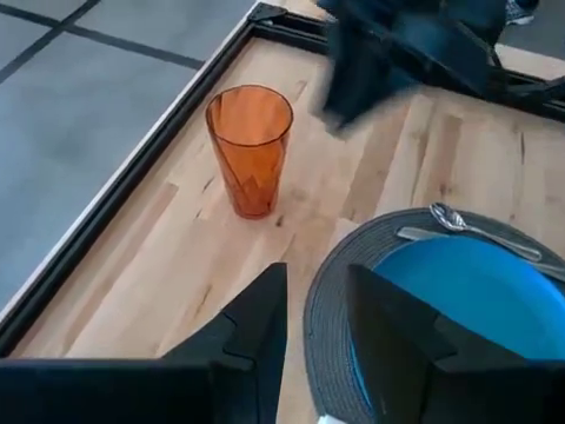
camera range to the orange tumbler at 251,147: 391mm
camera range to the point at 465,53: 221mm
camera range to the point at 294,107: 639mm
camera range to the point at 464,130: 625mm
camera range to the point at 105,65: 1965mm
